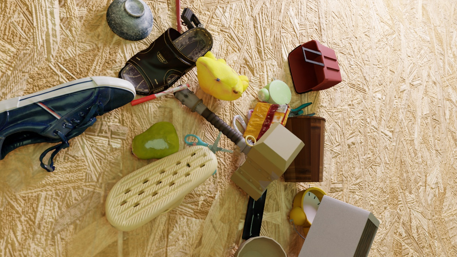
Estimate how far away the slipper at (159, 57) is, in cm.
79.5
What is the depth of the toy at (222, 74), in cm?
80.1
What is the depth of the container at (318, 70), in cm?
98.6
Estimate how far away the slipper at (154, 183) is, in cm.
71.4
